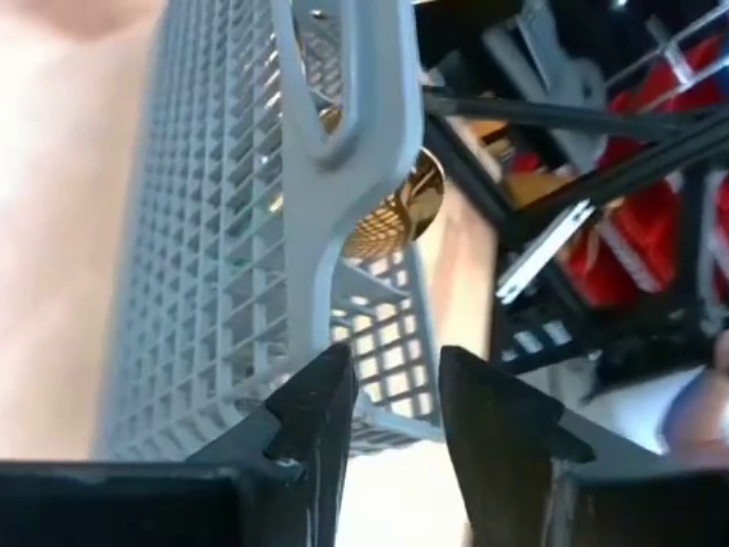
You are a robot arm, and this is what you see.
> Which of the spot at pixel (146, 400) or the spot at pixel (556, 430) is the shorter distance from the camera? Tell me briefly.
The closer one is the spot at pixel (556, 430).
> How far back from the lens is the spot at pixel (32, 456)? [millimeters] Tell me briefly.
Estimated at 182 millimeters.
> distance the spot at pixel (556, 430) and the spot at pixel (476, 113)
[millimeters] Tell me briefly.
It comes to 576 millimeters.
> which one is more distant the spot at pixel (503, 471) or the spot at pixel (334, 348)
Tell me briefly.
Probably the spot at pixel (334, 348).
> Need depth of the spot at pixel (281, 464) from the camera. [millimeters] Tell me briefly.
I'd say 56 millimeters.
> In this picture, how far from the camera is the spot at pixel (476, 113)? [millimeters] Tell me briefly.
Around 591 millimeters.
